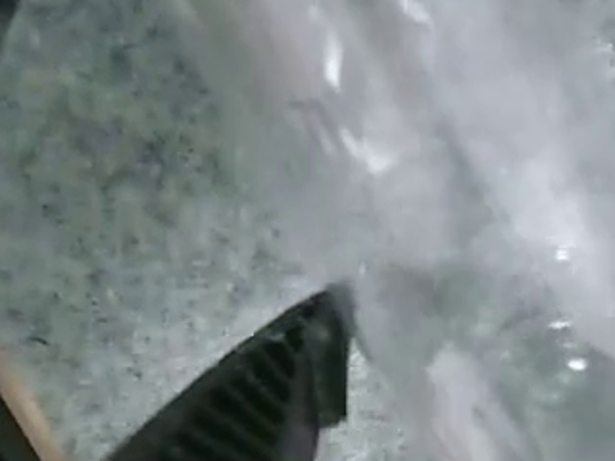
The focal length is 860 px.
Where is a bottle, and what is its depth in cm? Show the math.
Position in the image: (419, 114)
Opposite edges: (247, 189), (566, 27)
Size in pixels = sqrt((566 - 247)^2 + (189 - 27)^2) = 358 px
True size: about 5.5 cm
Depth = focal length * true size / size in pixels = 860 * 5.5 / 358 = 13.2 cm
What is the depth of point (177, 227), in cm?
13.9
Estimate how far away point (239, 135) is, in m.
0.134
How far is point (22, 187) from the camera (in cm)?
13.7
